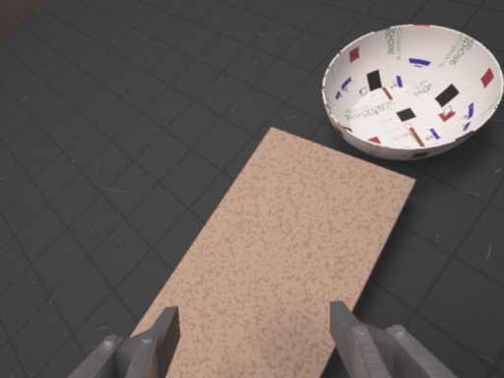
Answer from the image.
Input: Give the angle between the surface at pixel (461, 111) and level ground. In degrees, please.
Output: 53 deg
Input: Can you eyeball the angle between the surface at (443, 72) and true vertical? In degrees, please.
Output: 32 deg
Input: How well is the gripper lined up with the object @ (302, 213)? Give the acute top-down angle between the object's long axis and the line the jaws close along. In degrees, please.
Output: 55 deg
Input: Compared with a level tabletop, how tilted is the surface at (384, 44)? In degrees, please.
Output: 75 deg
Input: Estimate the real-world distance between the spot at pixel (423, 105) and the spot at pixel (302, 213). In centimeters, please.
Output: 17.6 cm
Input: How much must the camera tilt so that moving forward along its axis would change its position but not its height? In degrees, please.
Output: 60 deg
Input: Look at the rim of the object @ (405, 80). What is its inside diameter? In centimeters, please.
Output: 13.7 cm
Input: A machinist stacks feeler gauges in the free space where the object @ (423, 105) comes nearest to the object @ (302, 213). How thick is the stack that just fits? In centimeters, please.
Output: 1.0 cm
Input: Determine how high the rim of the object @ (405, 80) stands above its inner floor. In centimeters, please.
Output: 5.2 cm
